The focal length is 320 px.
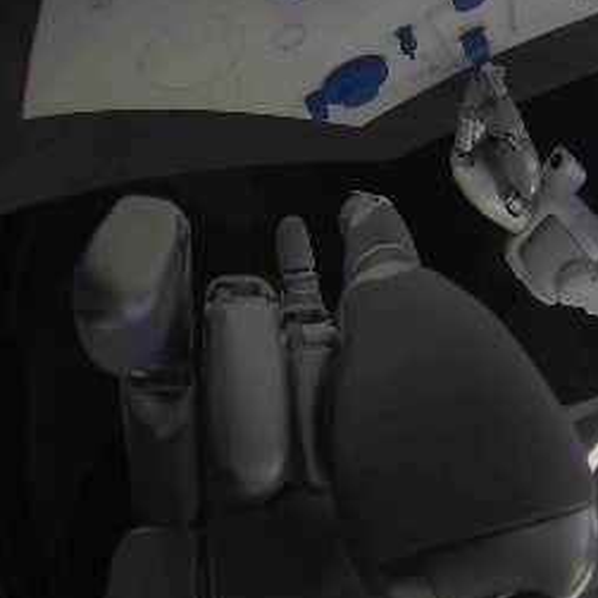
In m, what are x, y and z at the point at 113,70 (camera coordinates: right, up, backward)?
(-0.109, 0.098, -0.149)

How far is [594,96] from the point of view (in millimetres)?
563

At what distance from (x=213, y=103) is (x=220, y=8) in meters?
0.097

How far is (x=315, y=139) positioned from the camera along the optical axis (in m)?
0.428

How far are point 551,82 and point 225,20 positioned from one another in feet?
2.191

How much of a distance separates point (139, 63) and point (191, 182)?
213 millimetres

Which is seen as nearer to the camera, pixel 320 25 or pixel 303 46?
pixel 320 25

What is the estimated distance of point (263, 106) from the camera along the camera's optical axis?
10.60 inches

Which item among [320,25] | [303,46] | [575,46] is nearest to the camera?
[320,25]

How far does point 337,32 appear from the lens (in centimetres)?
17.2

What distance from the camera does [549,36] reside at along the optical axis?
0.824 feet

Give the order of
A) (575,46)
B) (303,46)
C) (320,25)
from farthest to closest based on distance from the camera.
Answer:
(575,46) > (303,46) > (320,25)

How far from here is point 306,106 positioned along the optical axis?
30.0cm

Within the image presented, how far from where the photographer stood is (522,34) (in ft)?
0.775

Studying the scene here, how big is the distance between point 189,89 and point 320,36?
0.096 m

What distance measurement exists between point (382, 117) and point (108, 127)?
36.4 centimetres

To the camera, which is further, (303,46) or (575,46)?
(575,46)

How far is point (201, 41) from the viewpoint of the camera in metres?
0.161

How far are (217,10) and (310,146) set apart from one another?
0.316 meters

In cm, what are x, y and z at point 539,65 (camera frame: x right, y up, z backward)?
(36.3, 30.2, -35.1)

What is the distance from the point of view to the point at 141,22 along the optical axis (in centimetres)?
12.8

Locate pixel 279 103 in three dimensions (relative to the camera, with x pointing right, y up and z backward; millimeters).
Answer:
(-22, 143, -277)
